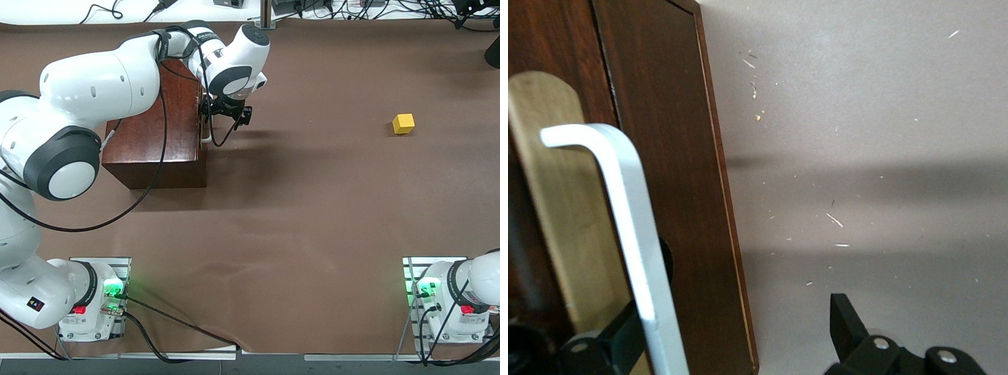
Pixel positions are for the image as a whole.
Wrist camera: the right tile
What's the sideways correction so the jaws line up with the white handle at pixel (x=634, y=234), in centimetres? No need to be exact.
Left by 4 centimetres.
